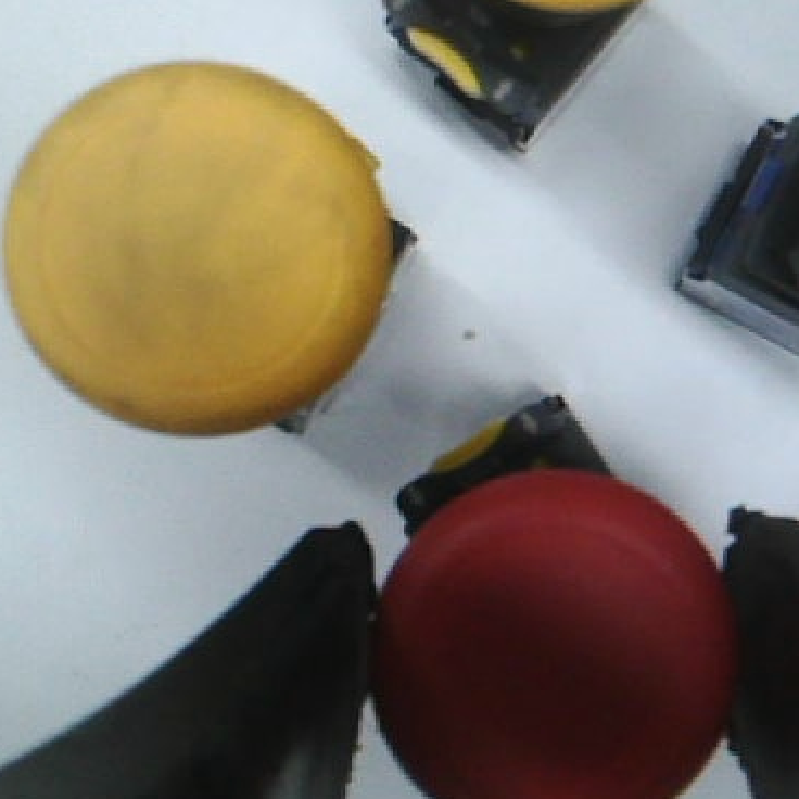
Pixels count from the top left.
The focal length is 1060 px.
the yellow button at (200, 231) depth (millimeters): 106
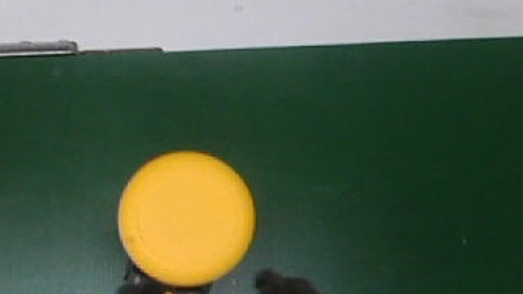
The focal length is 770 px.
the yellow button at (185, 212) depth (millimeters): 239
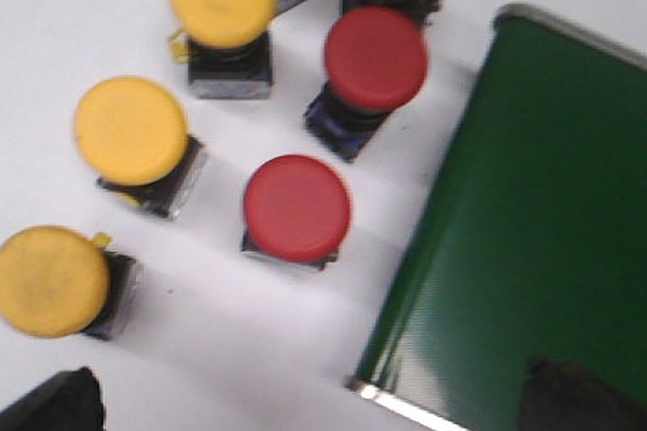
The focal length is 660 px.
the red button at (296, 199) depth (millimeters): 228
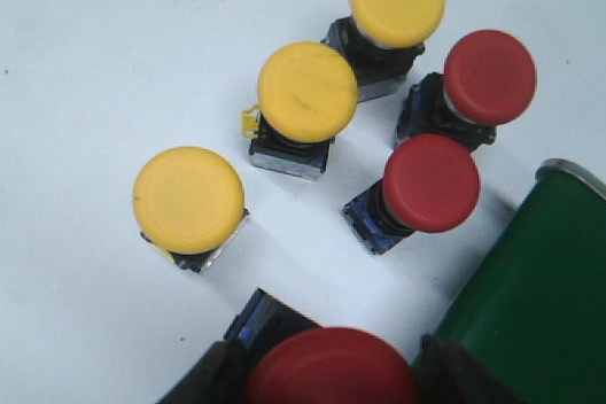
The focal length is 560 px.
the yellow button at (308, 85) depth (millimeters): 210
